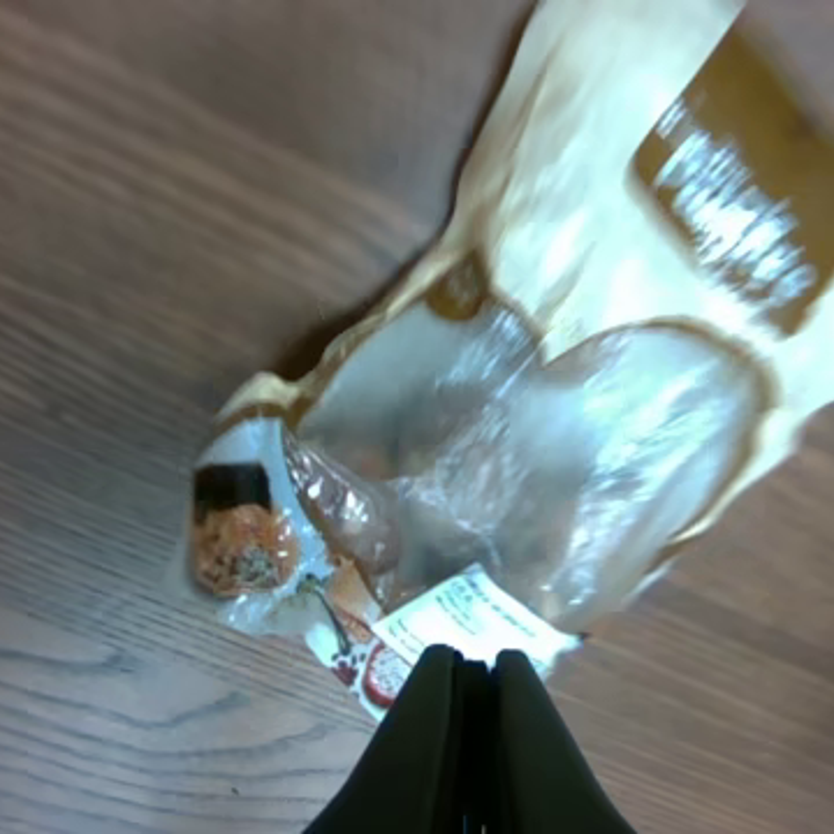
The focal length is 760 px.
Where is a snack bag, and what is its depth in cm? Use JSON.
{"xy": [682, 279], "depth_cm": 20.0}
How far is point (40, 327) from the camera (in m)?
0.212
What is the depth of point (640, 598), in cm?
25.6
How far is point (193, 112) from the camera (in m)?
0.205
